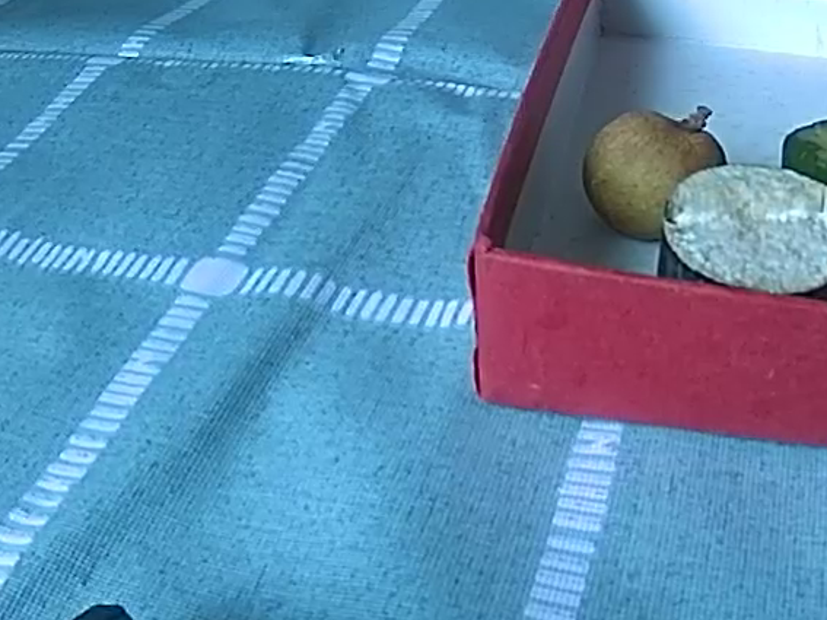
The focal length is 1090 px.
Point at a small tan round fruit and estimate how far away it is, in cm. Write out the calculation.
Pixel: (638, 155)
Opposite edges: (600, 217), (684, 119)
Size in pixels = sqrt((684 - 600)**2 + (217 - 119)**2) = 129 px
Actual size ~ 2.8 cm
Depth = focal length * actual size / size in pixels = 1090 * 2.8 / 129 = 23.7 cm
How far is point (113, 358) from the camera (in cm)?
21.2
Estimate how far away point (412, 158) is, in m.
0.277
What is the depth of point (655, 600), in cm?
16.7
